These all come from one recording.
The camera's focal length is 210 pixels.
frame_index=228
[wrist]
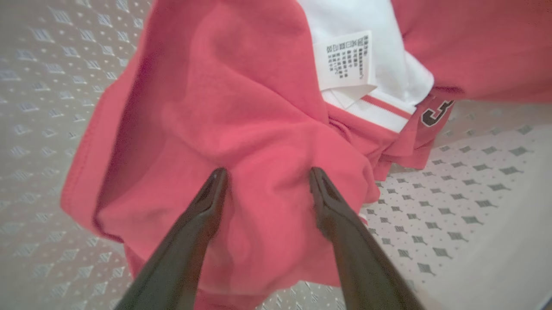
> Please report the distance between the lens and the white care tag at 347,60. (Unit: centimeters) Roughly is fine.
11 cm
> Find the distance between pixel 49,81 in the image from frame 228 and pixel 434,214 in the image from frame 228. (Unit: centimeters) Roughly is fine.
23 cm
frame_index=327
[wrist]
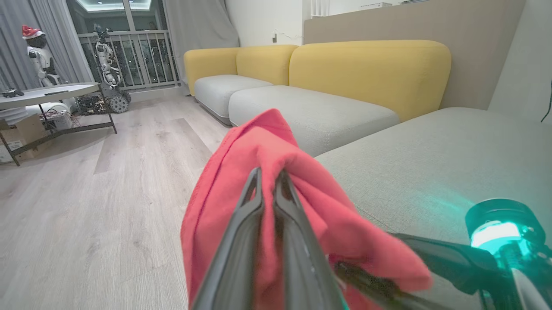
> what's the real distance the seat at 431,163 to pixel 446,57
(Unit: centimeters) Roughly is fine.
82 cm
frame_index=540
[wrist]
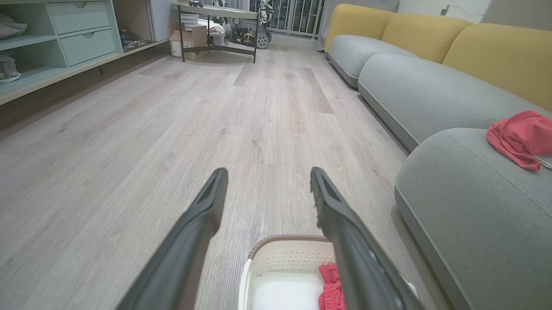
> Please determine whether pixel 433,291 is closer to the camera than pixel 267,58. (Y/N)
Y
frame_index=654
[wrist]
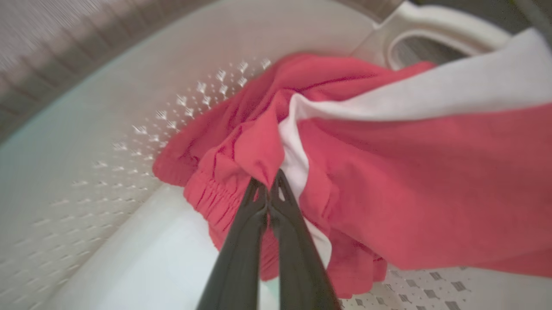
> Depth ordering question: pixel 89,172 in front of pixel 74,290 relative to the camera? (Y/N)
Y
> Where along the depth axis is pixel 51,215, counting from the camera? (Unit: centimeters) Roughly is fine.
9 cm
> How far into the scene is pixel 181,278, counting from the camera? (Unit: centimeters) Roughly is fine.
16 cm
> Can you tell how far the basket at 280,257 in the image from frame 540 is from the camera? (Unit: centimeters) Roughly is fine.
47 cm
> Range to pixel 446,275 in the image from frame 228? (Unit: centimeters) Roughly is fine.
10 cm
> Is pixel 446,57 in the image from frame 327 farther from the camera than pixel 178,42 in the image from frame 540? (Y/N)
N
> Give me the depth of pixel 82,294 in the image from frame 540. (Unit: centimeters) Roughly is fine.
44 cm
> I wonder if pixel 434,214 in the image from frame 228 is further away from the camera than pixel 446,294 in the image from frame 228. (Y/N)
Y
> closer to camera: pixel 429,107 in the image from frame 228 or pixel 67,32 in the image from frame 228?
pixel 67,32 in the image from frame 228
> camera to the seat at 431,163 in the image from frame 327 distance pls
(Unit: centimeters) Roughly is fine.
55 cm
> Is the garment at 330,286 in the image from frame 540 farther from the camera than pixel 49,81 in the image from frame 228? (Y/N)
Y
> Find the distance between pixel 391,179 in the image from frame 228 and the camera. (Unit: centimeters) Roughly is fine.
18 cm
